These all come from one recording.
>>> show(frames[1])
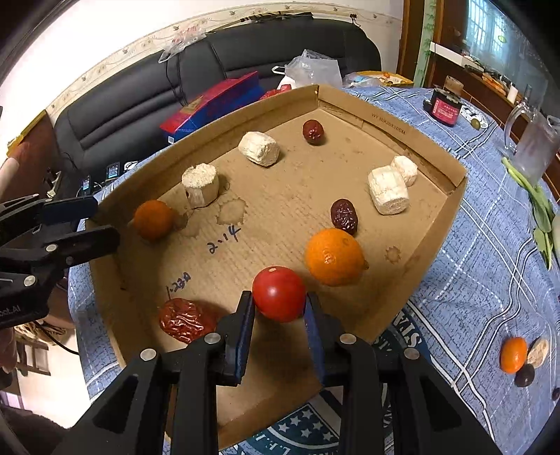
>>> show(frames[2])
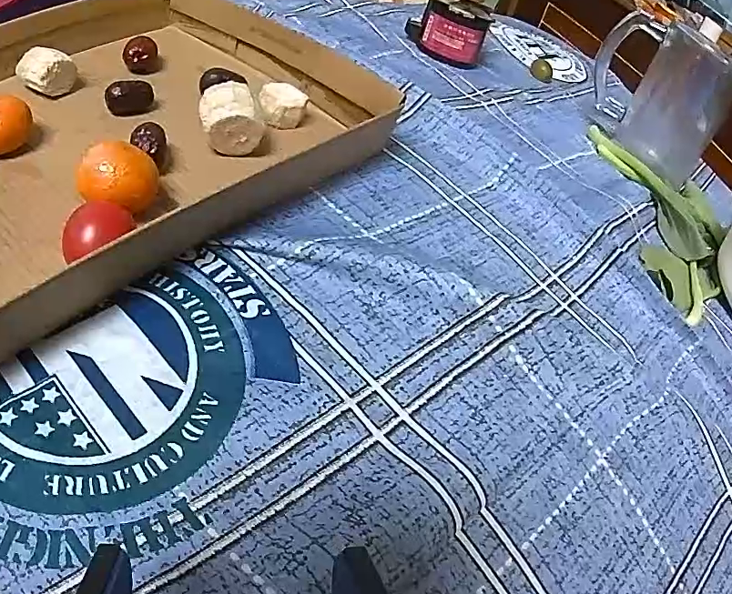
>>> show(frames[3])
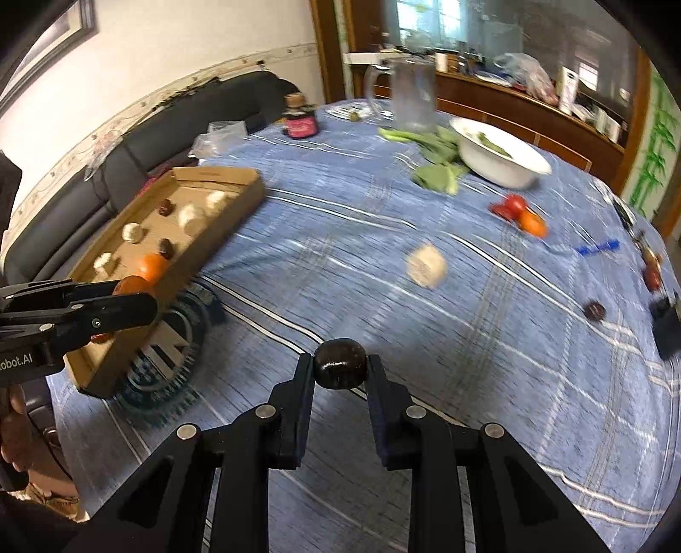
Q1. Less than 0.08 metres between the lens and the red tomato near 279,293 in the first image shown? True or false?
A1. False

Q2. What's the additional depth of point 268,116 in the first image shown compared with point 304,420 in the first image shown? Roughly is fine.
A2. ~0.11 metres

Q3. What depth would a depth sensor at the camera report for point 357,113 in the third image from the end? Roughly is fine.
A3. ~0.20 metres

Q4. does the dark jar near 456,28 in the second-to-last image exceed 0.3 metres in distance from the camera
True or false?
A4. True

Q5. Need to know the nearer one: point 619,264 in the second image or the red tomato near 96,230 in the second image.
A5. The red tomato near 96,230 in the second image

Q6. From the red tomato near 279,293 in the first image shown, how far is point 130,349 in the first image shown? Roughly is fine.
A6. ~0.10 metres

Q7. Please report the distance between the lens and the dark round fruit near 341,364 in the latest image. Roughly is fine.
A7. ~0.11 metres

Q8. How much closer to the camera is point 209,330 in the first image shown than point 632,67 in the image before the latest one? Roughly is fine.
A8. 0.85 metres

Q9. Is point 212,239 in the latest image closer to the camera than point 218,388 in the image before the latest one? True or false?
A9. False

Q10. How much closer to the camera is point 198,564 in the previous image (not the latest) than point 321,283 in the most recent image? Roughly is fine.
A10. 0.07 metres

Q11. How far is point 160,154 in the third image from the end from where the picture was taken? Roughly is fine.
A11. ~0.16 metres

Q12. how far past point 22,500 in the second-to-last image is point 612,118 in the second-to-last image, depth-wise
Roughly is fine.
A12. ~0.33 metres

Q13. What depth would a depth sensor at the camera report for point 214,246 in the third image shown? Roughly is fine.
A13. ~0.25 metres

